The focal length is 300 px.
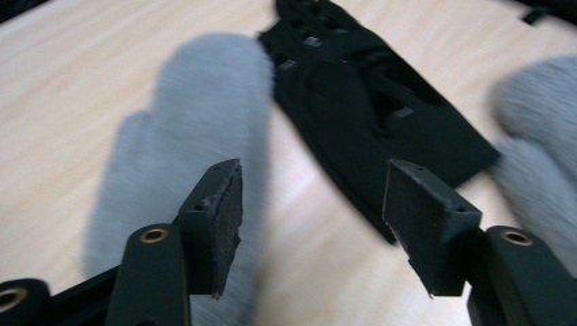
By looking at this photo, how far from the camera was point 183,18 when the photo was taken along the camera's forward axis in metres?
0.264

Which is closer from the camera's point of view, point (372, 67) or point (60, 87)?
point (372, 67)

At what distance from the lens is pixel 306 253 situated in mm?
166

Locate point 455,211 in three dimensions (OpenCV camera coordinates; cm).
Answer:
(4.0, 1.2, 7.1)

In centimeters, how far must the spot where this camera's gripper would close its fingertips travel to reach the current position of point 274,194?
7.3

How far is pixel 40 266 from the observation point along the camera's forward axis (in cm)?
16.7

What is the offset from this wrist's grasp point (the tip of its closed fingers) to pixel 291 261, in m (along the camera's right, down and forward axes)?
(-0.008, 0.047, 0.051)

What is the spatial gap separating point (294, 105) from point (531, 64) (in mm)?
188

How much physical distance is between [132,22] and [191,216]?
10.48 inches

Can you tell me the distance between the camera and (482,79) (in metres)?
0.222

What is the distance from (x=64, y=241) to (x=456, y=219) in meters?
0.204

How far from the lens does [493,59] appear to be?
23.2 centimetres

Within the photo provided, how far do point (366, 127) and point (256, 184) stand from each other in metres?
0.078

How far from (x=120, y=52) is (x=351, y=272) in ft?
0.813

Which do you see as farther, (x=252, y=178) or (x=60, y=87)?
(x=60, y=87)

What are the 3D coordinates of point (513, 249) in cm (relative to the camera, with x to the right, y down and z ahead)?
(4.9, 1.9, 6.3)

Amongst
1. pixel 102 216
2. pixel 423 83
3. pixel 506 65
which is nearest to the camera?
pixel 102 216

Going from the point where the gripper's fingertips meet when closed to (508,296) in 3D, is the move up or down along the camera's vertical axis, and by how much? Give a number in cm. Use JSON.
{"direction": "down", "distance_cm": 1.8}

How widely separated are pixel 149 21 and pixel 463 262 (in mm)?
296

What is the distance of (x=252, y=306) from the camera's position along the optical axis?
155 mm

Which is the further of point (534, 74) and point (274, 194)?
point (534, 74)

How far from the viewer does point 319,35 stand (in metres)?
0.228

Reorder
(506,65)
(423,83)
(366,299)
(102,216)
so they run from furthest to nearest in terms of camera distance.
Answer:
(506,65) > (423,83) > (102,216) > (366,299)

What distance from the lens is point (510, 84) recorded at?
210 millimetres

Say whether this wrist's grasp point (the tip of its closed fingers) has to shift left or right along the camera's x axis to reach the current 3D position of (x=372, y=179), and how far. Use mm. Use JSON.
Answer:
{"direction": "right", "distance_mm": 39}

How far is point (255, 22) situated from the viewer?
25.7cm

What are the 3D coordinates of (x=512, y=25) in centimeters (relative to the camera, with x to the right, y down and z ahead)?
(19.0, -11.8, 24.9)
